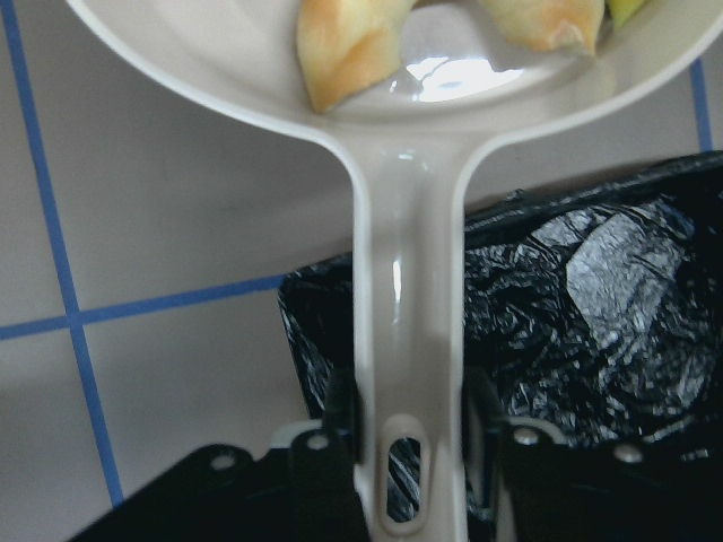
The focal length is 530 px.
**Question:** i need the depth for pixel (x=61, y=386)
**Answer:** Approx. 15.0 in.

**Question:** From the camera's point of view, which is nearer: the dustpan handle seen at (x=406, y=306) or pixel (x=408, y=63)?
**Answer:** The dustpan handle seen at (x=406, y=306).

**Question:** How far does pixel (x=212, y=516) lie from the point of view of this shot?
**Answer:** Approx. 3.8 in.

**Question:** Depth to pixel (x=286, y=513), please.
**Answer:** Approx. 3.2 in.

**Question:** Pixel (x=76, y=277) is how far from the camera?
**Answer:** Approx. 14.7 in.

